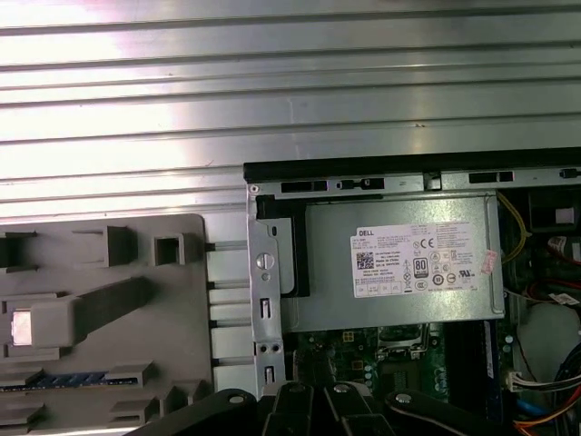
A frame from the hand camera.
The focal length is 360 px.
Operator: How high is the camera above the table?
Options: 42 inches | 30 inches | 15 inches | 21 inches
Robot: 15 inches
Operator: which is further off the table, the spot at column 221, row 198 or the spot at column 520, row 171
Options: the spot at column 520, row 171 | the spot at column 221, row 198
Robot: the spot at column 520, row 171
